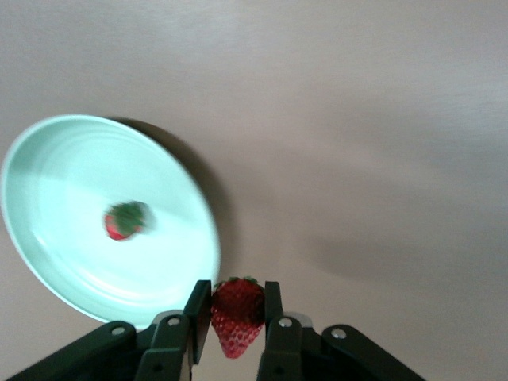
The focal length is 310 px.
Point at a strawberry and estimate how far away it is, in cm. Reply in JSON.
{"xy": [236, 316], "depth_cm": 14.4}
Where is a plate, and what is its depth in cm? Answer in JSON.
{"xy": [48, 262], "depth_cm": 29.4}
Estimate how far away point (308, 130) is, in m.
0.220
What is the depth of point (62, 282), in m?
0.297
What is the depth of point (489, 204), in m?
0.214
